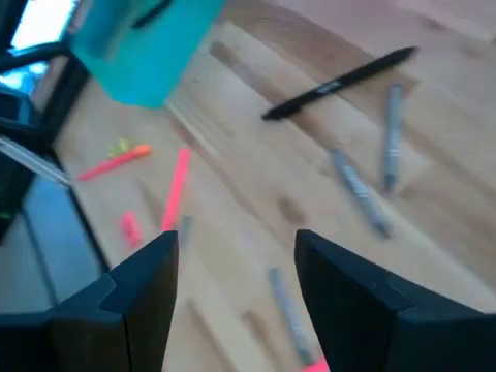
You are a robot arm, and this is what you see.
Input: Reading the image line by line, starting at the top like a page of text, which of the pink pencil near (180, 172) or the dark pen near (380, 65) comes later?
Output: the pink pencil
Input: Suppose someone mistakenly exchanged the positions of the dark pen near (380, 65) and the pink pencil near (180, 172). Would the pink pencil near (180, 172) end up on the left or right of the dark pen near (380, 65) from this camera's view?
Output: right
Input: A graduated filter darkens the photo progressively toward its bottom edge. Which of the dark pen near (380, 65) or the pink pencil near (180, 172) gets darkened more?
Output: the pink pencil
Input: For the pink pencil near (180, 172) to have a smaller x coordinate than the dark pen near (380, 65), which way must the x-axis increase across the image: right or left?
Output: right
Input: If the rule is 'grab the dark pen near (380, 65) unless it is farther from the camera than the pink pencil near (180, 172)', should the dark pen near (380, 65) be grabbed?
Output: yes
